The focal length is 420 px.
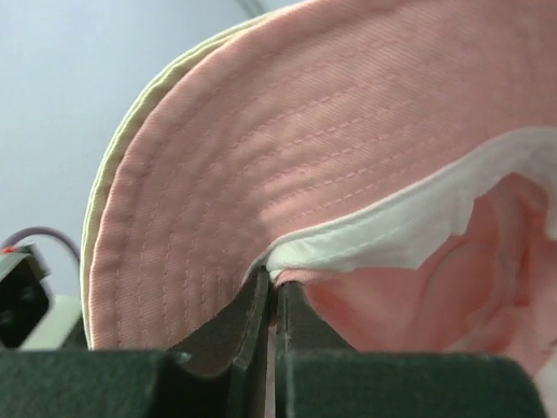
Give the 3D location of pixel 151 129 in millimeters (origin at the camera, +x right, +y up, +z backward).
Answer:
(-33, 21, -113)

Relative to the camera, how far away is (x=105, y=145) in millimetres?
742

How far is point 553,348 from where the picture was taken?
177 millimetres

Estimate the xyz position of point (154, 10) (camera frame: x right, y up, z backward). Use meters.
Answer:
(-0.223, 0.359, -0.774)

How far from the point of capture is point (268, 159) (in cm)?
12.7

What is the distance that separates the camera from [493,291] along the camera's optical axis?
0.196 metres

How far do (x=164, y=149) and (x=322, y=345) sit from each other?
0.069 meters

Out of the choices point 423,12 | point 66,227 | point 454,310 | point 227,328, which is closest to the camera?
point 227,328

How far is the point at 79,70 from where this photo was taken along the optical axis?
0.717 m

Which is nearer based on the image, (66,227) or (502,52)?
(502,52)

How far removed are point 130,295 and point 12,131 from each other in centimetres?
67.0

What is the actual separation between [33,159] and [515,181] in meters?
0.713

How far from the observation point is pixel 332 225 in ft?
0.430

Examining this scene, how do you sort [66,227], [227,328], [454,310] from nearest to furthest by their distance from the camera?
[227,328]
[454,310]
[66,227]

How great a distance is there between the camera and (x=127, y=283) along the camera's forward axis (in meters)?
0.125

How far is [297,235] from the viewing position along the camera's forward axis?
0.440 feet

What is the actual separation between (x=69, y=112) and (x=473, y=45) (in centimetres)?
72.3

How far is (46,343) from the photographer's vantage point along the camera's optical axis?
0.770 ft

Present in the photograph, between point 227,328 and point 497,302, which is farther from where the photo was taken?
point 497,302

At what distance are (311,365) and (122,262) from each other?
102 mm

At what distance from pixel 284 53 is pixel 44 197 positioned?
2.303 feet

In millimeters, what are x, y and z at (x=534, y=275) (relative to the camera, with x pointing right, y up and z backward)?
(118, -31, -187)

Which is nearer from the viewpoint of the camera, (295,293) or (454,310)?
(295,293)
